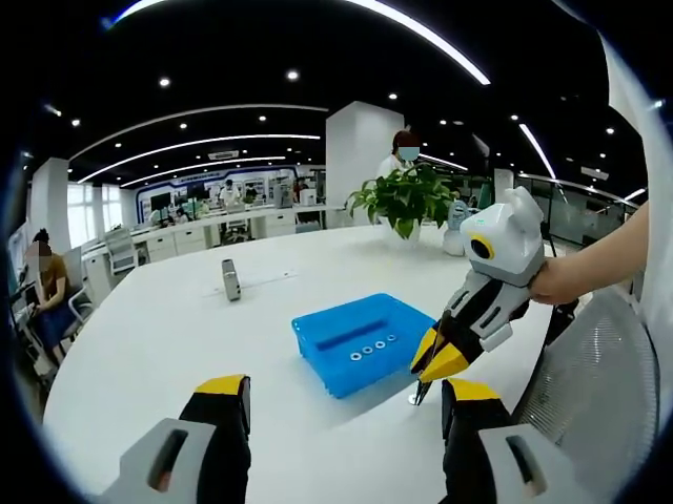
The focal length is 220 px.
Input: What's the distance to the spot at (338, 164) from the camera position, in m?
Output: About 3.260 meters.
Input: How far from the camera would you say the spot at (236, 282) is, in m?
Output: About 0.439 meters.
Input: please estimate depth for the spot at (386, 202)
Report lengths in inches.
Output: About 29.0 inches.
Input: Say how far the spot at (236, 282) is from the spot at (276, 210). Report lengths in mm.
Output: About 2497 millimeters.
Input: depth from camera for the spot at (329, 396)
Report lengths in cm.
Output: About 23.1 centimeters.
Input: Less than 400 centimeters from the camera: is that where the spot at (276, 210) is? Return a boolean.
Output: True
